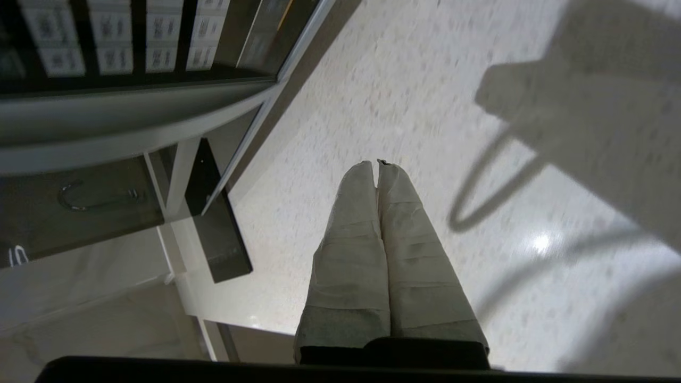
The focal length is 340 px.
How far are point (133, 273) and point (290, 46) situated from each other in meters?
1.187

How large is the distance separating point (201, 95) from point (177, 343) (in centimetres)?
180.0

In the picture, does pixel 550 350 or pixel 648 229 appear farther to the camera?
pixel 550 350

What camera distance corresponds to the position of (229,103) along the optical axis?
0.220m

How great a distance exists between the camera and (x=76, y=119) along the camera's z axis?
170 millimetres

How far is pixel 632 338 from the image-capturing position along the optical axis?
13.7 centimetres

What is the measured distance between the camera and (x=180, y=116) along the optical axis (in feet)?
0.666

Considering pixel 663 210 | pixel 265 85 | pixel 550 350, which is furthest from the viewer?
pixel 265 85

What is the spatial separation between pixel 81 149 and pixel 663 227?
26.0cm

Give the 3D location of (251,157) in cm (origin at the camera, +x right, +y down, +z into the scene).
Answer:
(-9.9, -3.9, 37.3)

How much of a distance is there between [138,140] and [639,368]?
0.873ft

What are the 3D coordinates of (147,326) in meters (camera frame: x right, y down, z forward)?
(-0.926, 0.632, 1.611)

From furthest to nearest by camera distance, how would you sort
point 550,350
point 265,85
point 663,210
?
point 265,85 > point 550,350 > point 663,210

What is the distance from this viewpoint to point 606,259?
134 mm

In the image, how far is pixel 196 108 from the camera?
0.683 feet

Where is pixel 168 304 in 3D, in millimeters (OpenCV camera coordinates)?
(-850, 541, 1669)

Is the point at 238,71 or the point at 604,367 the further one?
the point at 238,71

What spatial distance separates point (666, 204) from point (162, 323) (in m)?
1.917

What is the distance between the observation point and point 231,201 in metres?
0.484

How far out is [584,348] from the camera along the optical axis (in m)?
0.153

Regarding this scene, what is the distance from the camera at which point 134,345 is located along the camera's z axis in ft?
5.159

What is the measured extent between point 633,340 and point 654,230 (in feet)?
0.163
